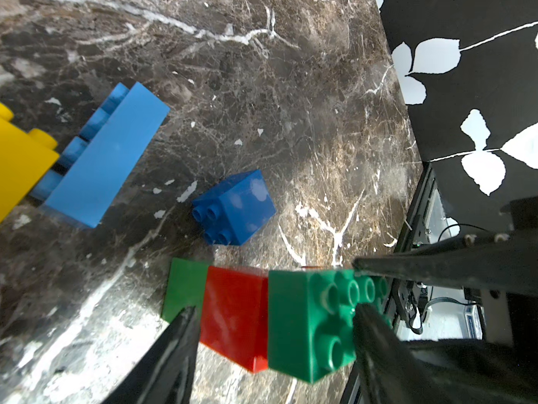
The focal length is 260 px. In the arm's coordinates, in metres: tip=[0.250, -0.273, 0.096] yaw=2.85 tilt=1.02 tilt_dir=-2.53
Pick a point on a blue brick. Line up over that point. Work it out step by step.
Blue brick: at (235, 208)
Going straight down, the gripper lands at: (271, 315)
Offset right in the image ≈ 0.023 m, ignoring height (the point only appears left of the landing spot because of the viewpoint)
Offset up in the image ≈ 0.043 m
Image right, in the arm's axes = (cos(yaw), sin(yaw)) = (cos(2.85), sin(2.85)) = (-0.958, 0.287)
Image up, in the arm's axes = (-sin(yaw), cos(yaw)) = (-0.287, -0.958)
Move = offset right · image right + offset up · image up = 0.023 · (-0.958, 0.287) + 0.043 · (-0.287, -0.958) = (-0.034, -0.035) m
New position = tip + move = (0.250, -0.273) + (-0.034, -0.035) = (0.216, -0.308) m
Distance to move = √((-0.034)² + (-0.035)²) = 0.049 m
Lined up to begin with (within 0.02 m)? 0.049 ≥ 0.02, so no
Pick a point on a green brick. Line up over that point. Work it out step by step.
Green brick: at (312, 299)
Going straight down, the gripper lands at: (271, 315)
Offset right in the image ≈ 0.006 m
Offset up in the image ≈ 0.006 m
Image right, in the arm's axes = (cos(yaw), sin(yaw)) = (cos(2.85), sin(2.85)) = (-0.958, 0.287)
Image up, in the arm's axes = (-sin(yaw), cos(yaw)) = (-0.287, -0.958)
Move = offset right · image right + offset up · image up = 0.006 · (-0.958, 0.287) + 0.006 · (-0.287, -0.958) = (-0.007, -0.004) m
New position = tip + move = (0.250, -0.273) + (-0.007, -0.004) = (0.243, -0.277) m
Distance to move = √((-0.007)² + (-0.004)²) = 0.008 m
Lined up to begin with (within 0.02 m)? 0.008 < 0.02, so yes
